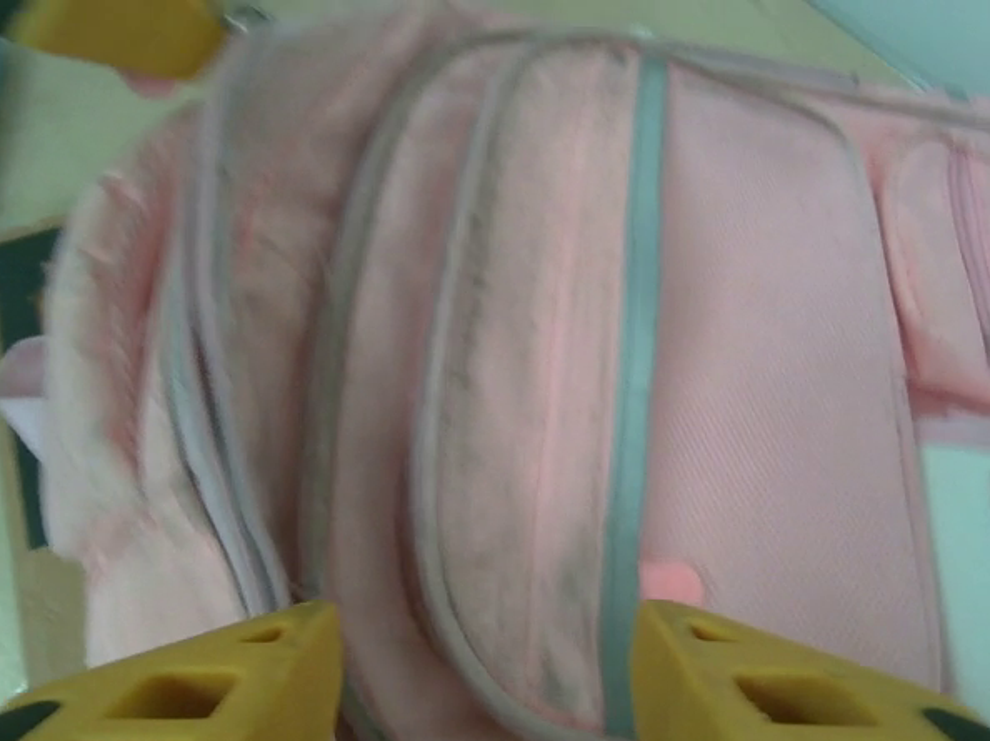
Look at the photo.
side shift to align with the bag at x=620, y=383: Right by 3.6 cm.
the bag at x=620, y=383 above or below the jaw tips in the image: Above.
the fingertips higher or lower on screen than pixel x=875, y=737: Higher.
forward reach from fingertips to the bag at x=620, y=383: 9.4 cm.
